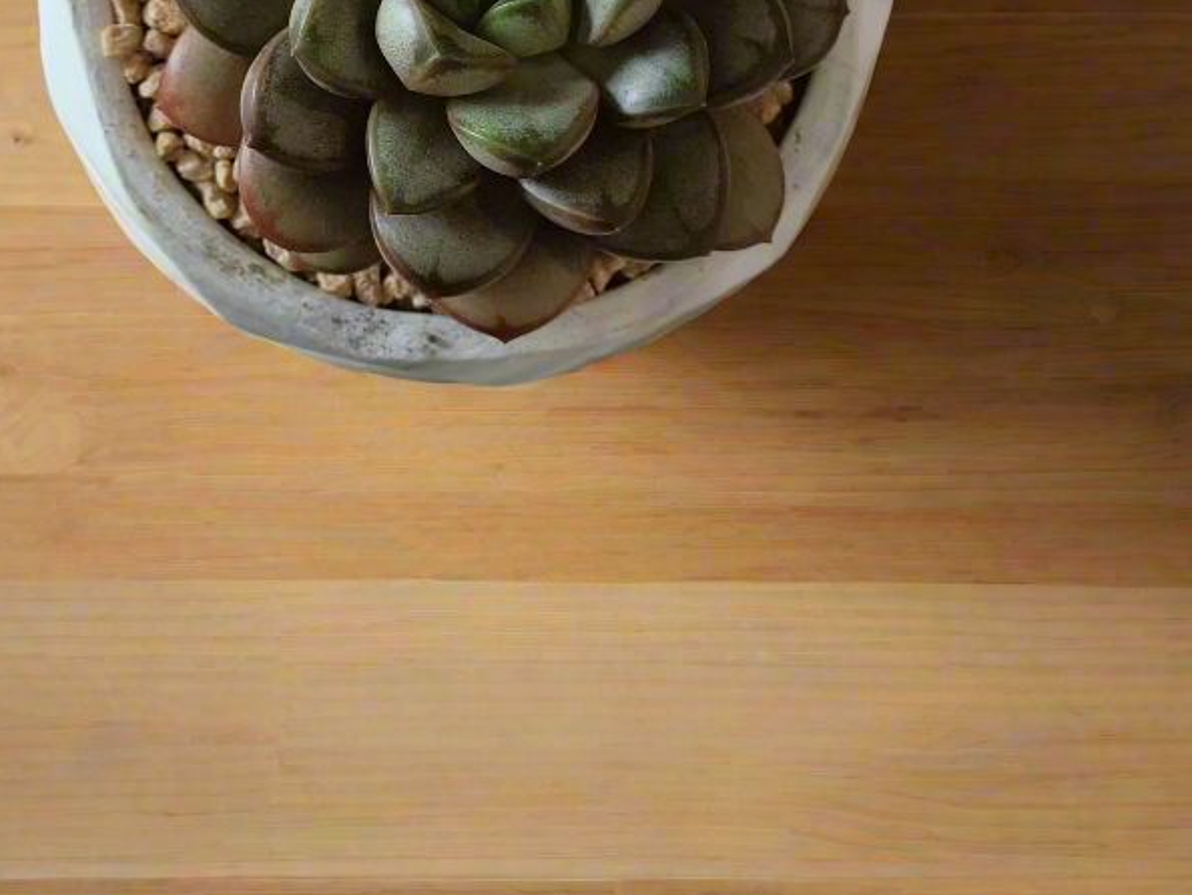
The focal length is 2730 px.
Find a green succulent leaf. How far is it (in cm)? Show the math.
Pixel: (458, 237)
Edges: (382, 253), (536, 221)
Size in the image = √((536 − 382)² + (253 − 221)²) = 157 px
True size ≈ 1.8 cm
Depth = focal length × true size ÷ size in the image = 2730 × 1.8 ÷ 157 = 31.3 cm
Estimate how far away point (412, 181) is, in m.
0.31
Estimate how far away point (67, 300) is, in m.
0.43
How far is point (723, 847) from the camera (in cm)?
42.7
